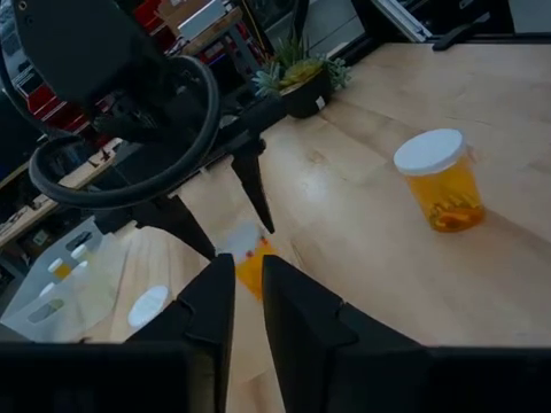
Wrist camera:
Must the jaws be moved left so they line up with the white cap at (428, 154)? no
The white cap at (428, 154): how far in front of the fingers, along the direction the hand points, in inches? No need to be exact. 6
